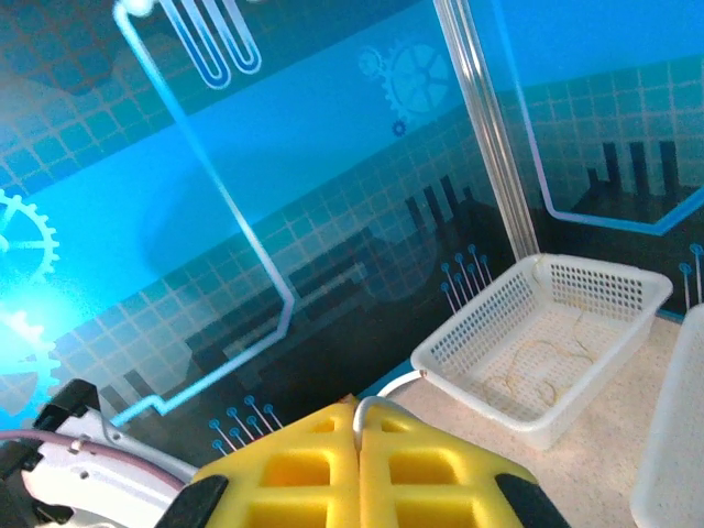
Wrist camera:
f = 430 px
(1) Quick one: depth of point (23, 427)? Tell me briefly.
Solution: The depth is 25.7 in.
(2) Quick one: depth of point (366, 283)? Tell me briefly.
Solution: The depth is 32.6 in.
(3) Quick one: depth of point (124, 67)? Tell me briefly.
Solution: The depth is 23.3 in.
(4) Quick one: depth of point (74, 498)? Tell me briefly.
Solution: The depth is 12.4 in.
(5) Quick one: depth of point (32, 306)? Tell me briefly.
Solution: The depth is 24.4 in.
